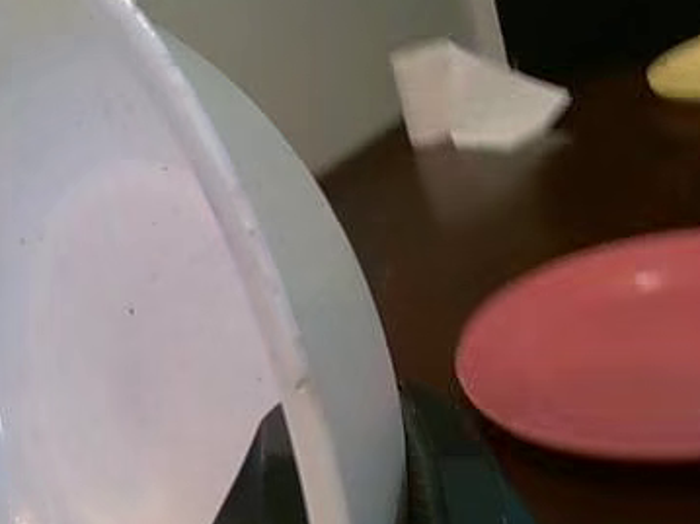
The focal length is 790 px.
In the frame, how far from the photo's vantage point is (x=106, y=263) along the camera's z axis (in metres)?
0.137

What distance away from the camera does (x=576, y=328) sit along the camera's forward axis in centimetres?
44.4

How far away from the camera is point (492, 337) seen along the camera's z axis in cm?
44.0

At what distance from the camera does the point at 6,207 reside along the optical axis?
0.141 metres

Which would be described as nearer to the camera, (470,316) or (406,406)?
(406,406)

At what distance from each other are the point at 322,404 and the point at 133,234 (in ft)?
0.261

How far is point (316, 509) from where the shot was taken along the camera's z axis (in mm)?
62

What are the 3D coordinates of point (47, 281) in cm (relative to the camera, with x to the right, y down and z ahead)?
(-5.7, 0.4, 14.5)

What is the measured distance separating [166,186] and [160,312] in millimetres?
22

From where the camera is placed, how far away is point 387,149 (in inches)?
35.44

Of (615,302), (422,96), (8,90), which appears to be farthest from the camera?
(422,96)

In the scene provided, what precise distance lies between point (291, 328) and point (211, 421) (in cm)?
7.5

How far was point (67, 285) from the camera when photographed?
0.469 ft

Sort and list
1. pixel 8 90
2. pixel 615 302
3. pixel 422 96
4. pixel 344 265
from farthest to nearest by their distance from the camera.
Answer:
1. pixel 422 96
2. pixel 615 302
3. pixel 8 90
4. pixel 344 265

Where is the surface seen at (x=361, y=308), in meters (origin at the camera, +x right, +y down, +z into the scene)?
(0.001, 0.005, 0.082)

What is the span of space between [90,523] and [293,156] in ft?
0.327

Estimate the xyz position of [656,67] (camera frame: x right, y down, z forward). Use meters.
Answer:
(0.314, -0.201, 0.869)

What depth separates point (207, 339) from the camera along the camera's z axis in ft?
0.413

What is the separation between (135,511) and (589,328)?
342mm

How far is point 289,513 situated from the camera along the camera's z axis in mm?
73

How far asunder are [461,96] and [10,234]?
0.734m

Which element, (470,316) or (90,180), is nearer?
(90,180)
